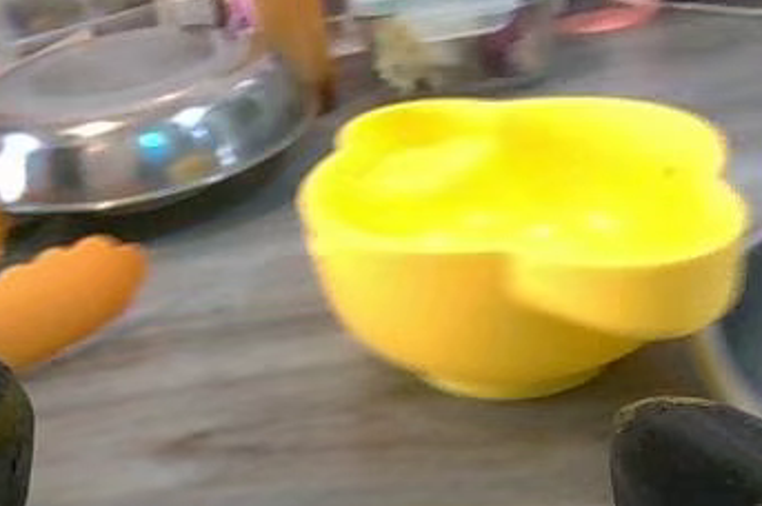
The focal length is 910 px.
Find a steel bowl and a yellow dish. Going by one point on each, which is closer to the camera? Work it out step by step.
Steel bowl: pixel (118, 123), depth ≈ 36.9 cm
Yellow dish: pixel (527, 205), depth ≈ 27.2 cm
Depths: 27.2 < 36.9
Closer to the camera: yellow dish
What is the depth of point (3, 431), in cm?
9.0
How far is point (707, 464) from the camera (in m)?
0.082
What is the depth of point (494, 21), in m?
0.435
